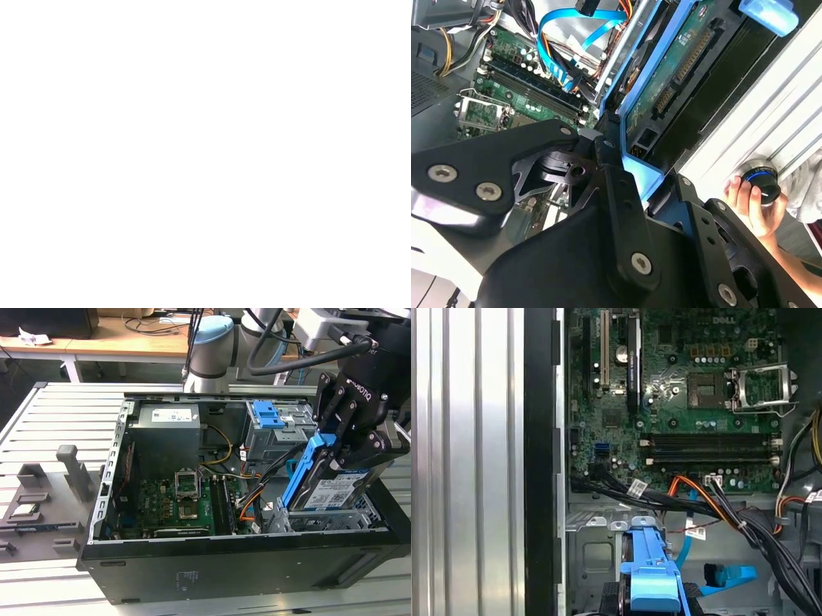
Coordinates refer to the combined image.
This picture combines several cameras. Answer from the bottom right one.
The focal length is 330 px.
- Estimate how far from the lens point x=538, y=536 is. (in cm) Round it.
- 22 centimetres
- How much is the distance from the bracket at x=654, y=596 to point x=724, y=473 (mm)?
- 278 millimetres
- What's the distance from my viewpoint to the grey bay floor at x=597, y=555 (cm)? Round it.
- 39 centimetres
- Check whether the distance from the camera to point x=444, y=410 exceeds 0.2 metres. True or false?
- true
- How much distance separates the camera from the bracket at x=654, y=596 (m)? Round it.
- 0.12 metres
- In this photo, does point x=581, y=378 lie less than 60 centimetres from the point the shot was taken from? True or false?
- true
